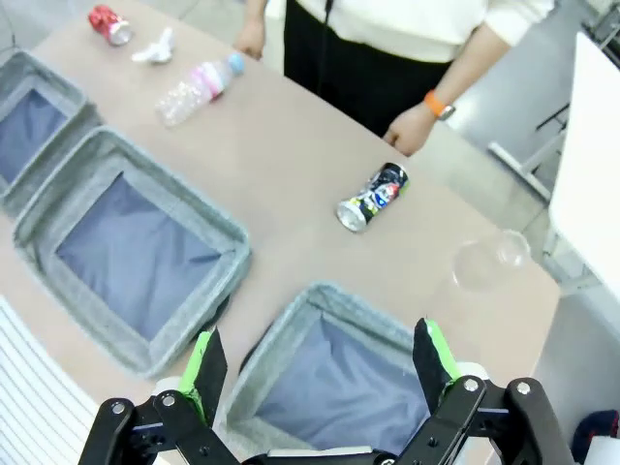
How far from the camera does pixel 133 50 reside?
0.563m

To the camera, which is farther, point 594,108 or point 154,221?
point 594,108

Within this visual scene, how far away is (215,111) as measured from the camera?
544 millimetres

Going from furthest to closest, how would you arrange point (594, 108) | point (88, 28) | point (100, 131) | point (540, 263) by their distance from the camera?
point (540, 263), point (594, 108), point (88, 28), point (100, 131)

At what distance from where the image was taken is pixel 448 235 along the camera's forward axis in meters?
0.540

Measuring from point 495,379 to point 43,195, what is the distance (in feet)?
2.356

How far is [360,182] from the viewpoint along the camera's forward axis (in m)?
0.544

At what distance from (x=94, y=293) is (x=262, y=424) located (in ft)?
0.936

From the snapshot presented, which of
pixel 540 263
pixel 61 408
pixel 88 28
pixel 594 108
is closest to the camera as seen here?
pixel 61 408

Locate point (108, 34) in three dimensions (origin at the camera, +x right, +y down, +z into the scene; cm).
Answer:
(-38.8, -40.3, 53.0)

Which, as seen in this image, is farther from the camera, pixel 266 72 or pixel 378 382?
pixel 266 72

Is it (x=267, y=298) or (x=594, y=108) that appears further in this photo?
(x=594, y=108)

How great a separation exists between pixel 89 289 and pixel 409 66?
632 millimetres

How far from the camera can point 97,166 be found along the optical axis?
18.01 inches

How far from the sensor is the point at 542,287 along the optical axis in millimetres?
545

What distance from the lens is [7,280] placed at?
1.330 feet

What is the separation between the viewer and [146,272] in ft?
1.465

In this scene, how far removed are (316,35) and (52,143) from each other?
50.5cm

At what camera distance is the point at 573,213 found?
0.639 metres

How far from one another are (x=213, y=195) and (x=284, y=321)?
220 mm

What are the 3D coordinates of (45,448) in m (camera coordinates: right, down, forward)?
(-0.490, 0.384, 0.444)

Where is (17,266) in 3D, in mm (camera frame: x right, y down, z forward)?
(-447, 39, 415)

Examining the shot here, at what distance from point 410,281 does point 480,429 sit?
43.2 centimetres
